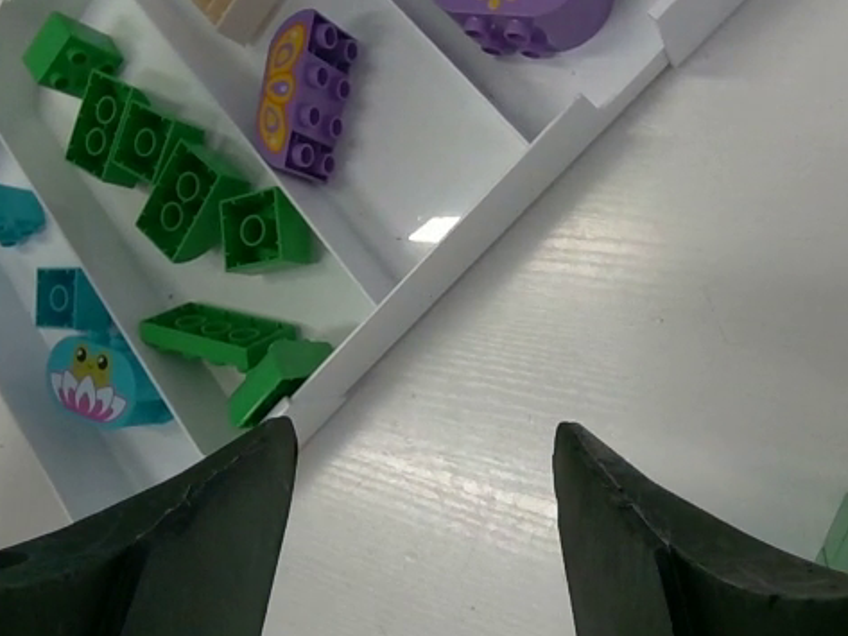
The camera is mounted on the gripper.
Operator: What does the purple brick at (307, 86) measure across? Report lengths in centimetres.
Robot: approximately 3.5 cm
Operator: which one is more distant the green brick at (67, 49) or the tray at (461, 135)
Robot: the green brick
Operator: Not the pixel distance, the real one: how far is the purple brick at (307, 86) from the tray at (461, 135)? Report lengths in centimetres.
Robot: approximately 6.4 cm
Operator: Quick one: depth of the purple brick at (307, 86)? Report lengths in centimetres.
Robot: approximately 28.0 cm
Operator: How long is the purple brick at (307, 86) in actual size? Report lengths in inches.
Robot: approximately 2.4 in
